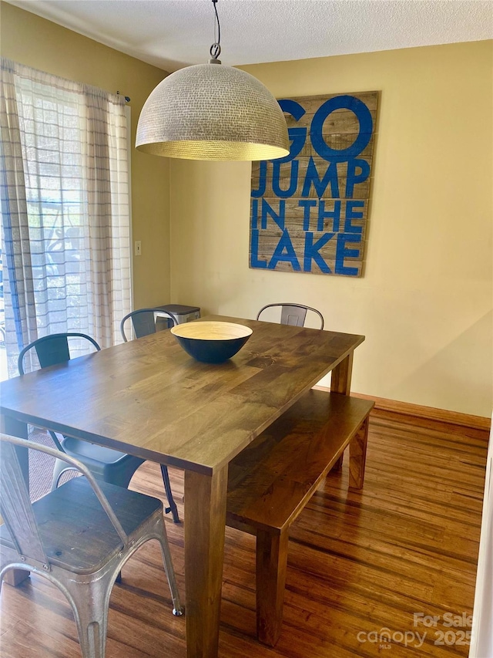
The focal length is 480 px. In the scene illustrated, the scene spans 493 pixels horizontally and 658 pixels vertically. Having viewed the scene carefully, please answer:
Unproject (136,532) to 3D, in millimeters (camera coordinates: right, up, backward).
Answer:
(-335, -621, -1467)

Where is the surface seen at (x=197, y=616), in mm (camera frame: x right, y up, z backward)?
(-144, -846, -1413)

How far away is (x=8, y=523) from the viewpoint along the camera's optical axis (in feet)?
4.30

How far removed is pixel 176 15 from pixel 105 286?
175 centimetres

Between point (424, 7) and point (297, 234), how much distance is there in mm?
1610

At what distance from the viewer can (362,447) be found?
2.49m

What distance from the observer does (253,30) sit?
295 cm

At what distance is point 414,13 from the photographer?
8.62 ft

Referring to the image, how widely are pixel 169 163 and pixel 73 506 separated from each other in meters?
3.25

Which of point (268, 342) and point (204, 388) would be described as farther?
point (268, 342)

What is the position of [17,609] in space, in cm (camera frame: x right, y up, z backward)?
(-82, -100, -172)

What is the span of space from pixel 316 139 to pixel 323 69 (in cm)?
48

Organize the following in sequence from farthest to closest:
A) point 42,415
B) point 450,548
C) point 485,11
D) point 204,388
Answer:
point 485,11 → point 450,548 → point 204,388 → point 42,415

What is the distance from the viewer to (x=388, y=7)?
2566 mm

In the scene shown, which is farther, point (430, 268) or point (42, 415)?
point (430, 268)

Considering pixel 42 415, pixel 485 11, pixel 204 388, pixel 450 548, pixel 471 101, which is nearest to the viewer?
pixel 42 415

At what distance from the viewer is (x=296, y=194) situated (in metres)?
3.66

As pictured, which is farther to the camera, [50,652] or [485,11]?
[485,11]

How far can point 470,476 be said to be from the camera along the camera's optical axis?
274 cm

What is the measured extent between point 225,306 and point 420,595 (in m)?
2.75

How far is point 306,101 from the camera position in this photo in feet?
11.5

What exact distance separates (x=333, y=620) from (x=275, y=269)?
262cm

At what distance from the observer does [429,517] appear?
7.70ft
